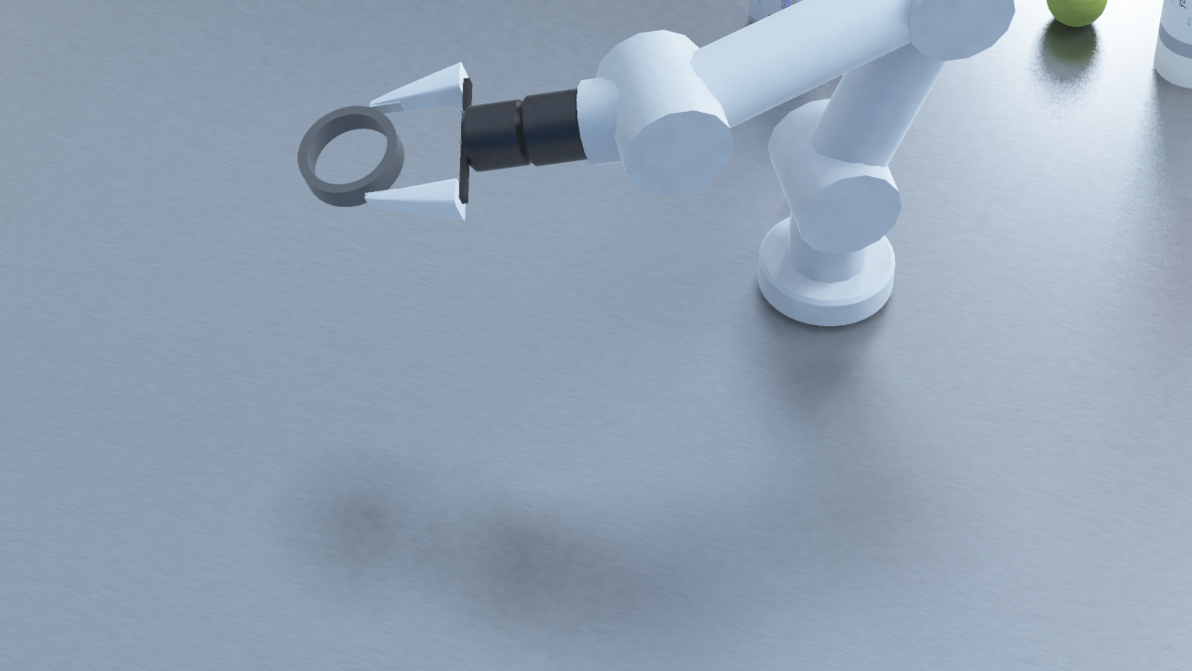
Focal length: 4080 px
- the spot at 814,270 z distance from camera (m): 3.9
- camera-to-spot at 145,280 distance (m): 3.9
- the spot at 861,230 camera distance (m): 3.8
- the spot at 1050,23 range from camera (m): 4.2
- distance from camera to the spot at 1158,72 (m): 4.2
- Distance (the spot at 861,230, the spot at 1050,23) (m): 0.5
- the spot at 1088,17 depth estimate (m): 4.2
- sensor-to-spot at 1167,68 distance (m): 4.2
